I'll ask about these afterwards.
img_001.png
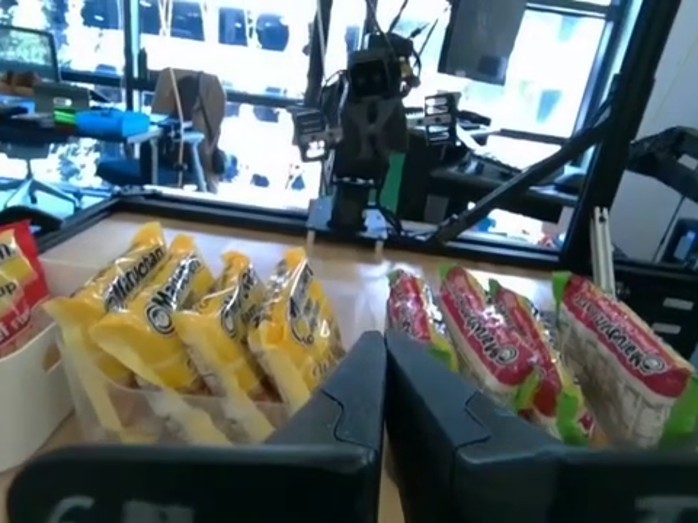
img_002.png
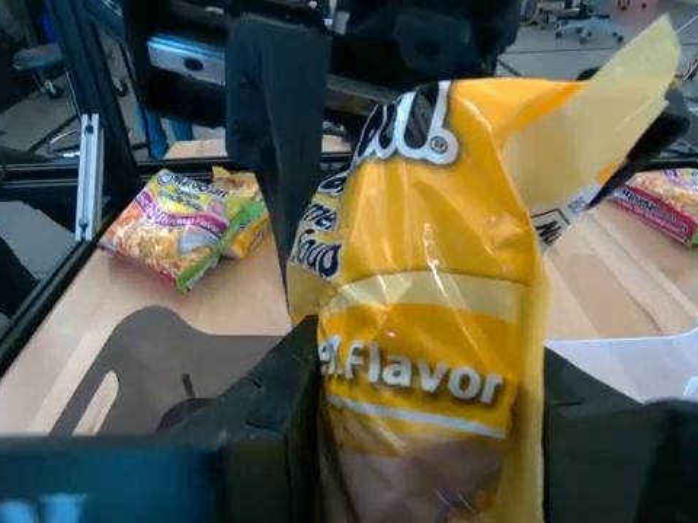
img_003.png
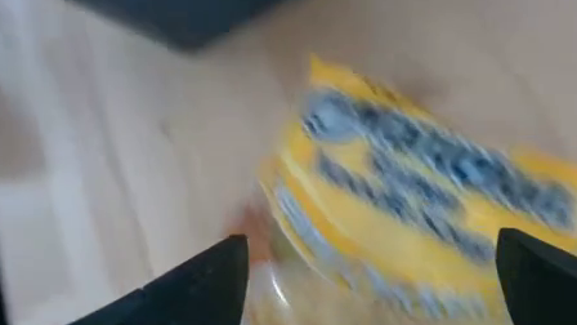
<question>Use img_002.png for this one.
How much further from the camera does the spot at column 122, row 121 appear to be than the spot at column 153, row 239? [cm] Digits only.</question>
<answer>12.6</answer>
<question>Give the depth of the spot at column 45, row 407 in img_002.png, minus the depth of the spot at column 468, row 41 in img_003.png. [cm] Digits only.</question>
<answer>16.2</answer>
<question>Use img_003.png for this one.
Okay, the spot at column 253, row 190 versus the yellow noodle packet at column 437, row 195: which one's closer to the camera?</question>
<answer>yellow noodle packet at column 437, row 195</answer>
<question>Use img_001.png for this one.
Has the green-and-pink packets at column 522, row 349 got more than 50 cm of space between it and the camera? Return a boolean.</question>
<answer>false</answer>
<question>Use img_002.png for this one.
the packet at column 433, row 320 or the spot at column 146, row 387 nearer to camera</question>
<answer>packet at column 433, row 320</answer>
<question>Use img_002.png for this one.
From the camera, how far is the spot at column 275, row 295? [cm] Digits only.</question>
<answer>42.8</answer>
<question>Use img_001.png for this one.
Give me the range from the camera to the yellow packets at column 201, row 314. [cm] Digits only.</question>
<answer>26.9</answer>
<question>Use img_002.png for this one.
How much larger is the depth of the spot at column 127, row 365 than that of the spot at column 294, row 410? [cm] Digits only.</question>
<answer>21.8</answer>
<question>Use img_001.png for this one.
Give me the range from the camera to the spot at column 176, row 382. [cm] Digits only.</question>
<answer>27.3</answer>
